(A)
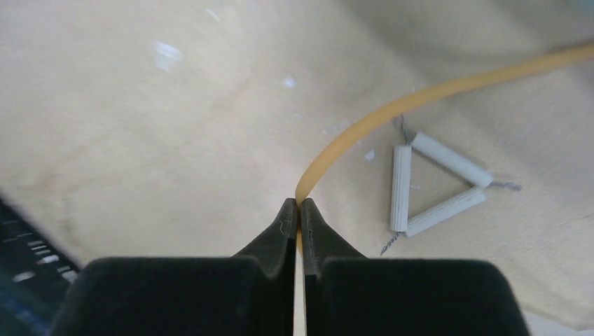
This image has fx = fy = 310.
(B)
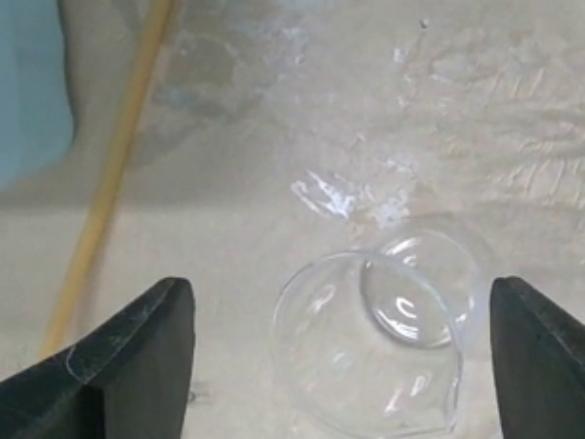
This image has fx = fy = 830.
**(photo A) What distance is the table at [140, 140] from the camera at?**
21.9 centimetres

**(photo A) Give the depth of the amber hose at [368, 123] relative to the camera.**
19.7 centimetres

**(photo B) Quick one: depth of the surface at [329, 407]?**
32.1 centimetres

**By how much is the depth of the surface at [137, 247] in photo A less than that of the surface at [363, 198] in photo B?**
6.1 centimetres

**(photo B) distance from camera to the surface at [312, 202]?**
31.0 centimetres

